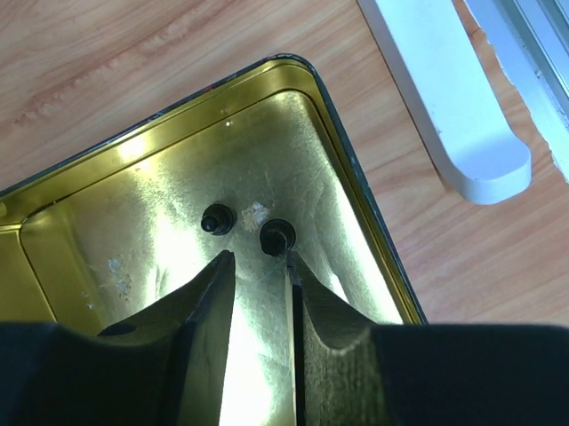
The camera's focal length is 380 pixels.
<question>Where along the depth axis is the spot at (300, 182), counting from the camera, in millimetres?</question>
<answer>188</answer>
<question>How far back from the lens is the spot at (203, 117), in millimetres?</question>
<answer>176</answer>
<question>please estimate depth for the spot at (173, 29)
Give it in millimetres.</question>
<answer>190</answer>
<question>What is the depth value of the spot at (60, 96), in millimetres?</question>
<answer>195</answer>
<question>What's the range from the camera to the spot at (118, 90), in millimetres?</question>
<answer>193</answer>
<question>how far away is the spot at (206, 222) from the camera in this shot
Give it in millimetres.</question>
<answer>170</answer>
<question>Range to the spot at (398, 290), in millimetres?</question>
<answer>187</answer>
<question>From the spot at (173, 29), how far is the spot at (118, 90), in millimetres?</question>
<answer>42</answer>
